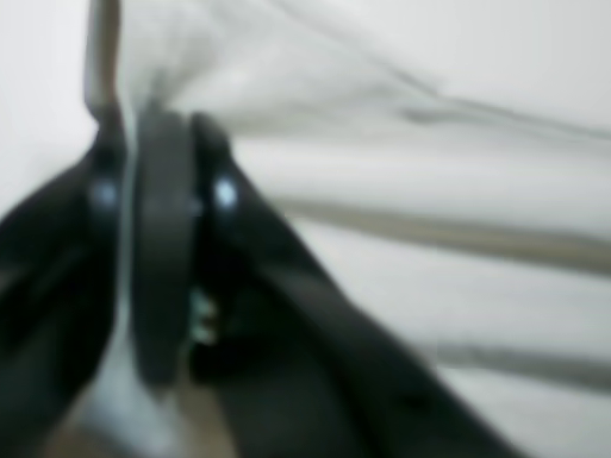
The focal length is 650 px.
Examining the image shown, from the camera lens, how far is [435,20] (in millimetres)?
240

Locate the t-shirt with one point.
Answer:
(179, 32)

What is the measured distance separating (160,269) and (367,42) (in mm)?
156

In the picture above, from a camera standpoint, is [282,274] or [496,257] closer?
[282,274]

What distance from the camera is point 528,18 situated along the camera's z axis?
0.250 metres

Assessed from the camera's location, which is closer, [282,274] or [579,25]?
[282,274]

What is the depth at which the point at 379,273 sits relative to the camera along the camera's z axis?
0.207m

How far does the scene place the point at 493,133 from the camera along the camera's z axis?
0.221 m

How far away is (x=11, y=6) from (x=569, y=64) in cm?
19.5

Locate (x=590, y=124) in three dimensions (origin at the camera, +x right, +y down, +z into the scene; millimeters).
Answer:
(95, -37, 251)

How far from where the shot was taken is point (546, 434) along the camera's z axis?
8.66 inches

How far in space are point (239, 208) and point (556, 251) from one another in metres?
0.145

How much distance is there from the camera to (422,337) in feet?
0.690

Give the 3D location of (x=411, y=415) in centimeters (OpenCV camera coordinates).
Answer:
(1.0, 1.8, 6.9)

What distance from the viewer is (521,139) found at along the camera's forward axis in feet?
0.732

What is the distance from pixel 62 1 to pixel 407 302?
0.148 metres

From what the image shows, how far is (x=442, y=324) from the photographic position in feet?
0.695
